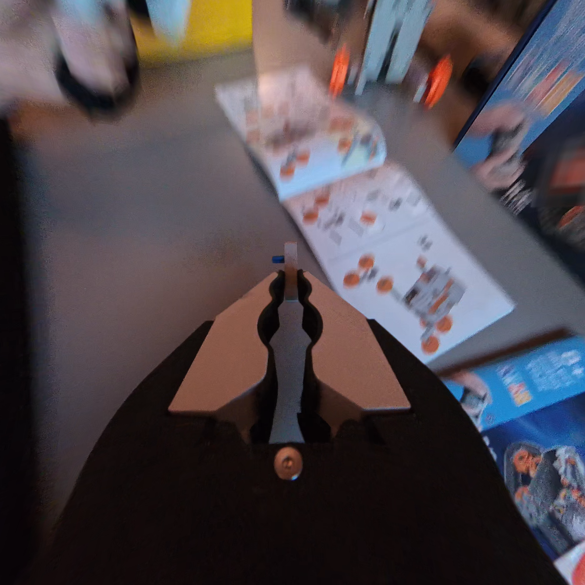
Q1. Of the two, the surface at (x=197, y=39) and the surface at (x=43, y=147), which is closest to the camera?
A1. The surface at (x=43, y=147)

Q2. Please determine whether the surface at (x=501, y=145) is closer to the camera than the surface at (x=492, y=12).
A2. Yes

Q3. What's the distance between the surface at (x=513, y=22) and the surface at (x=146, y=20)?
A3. 321.9 cm

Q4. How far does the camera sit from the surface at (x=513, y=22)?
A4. 193.6 cm

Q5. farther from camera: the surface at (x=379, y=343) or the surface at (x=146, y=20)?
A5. The surface at (x=146, y=20)

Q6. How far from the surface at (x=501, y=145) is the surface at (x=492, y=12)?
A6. 303.9 cm

